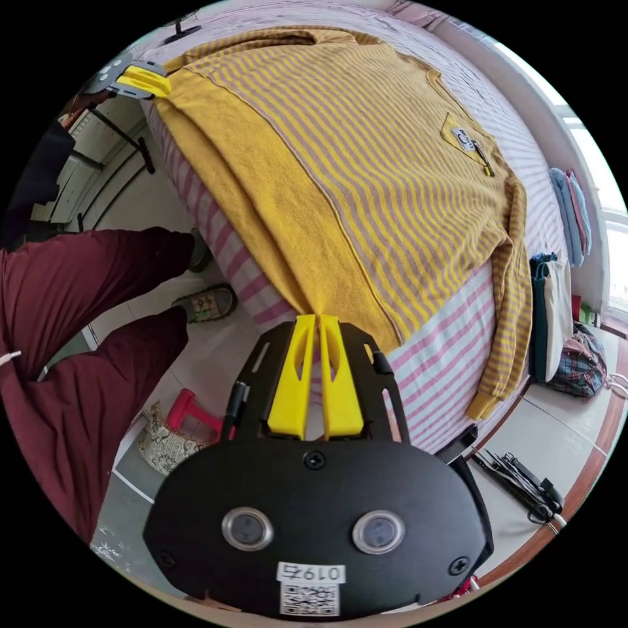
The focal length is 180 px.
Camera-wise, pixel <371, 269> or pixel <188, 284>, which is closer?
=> Pixel <371, 269>
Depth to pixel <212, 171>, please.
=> 138mm
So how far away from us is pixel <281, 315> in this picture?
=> 191mm
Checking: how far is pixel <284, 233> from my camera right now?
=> 158mm
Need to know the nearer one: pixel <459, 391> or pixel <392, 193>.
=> Pixel <392, 193>
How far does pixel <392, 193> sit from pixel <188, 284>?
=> 779mm
